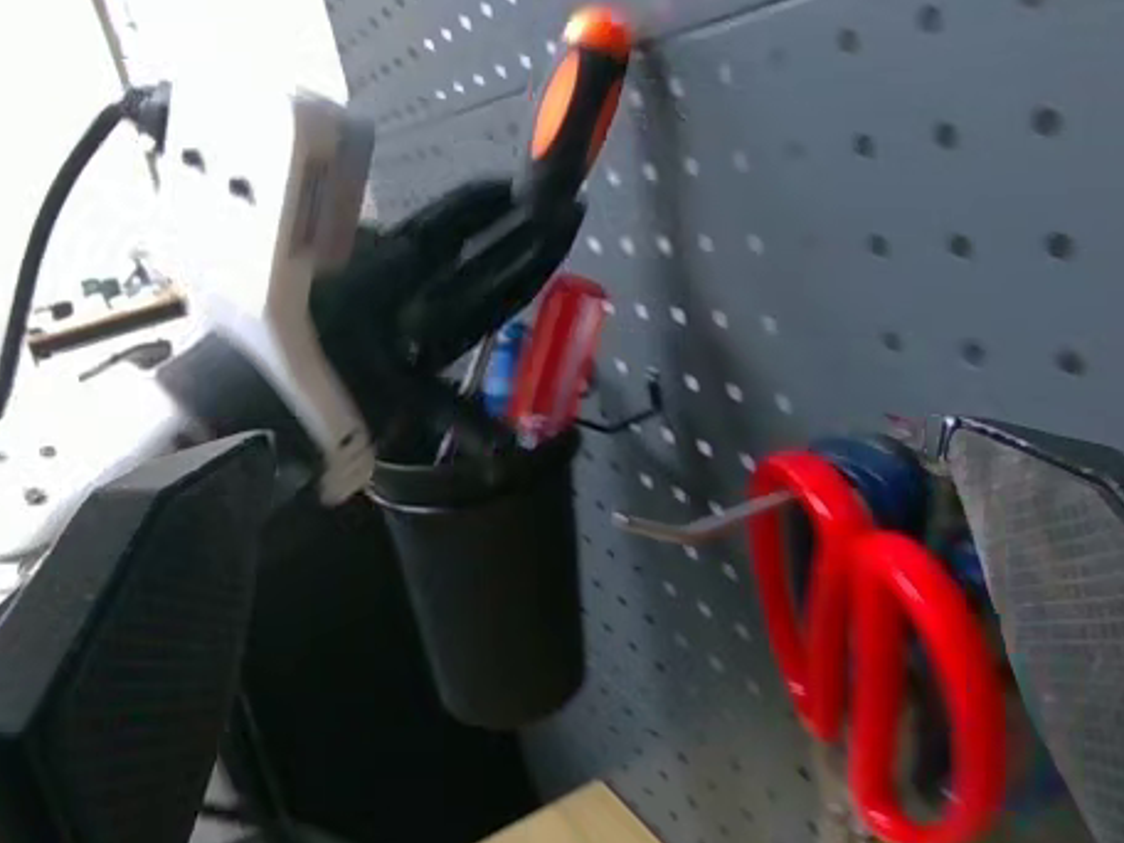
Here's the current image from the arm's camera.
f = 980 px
Estimate the camera's range to the small orange-and-black-handled screwdriver at (x=578, y=104). [cm]
=> roughly 29.6 cm
To pick up the small orange-and-black-handled screwdriver at (x=578, y=104), how wide is it across in cm?
=> roughly 2.2 cm
Range to the black cup at (x=464, y=518) in cm?
=> roughly 32.1 cm
What's the physical length of the small orange-and-black-handled screwdriver at (x=578, y=104) in cm?
=> roughly 6.6 cm
Tell me the distance between the black cup at (x=464, y=518) and the small orange-and-black-handled screwdriver at (x=578, y=104). [cm]
=> roughly 13.7 cm
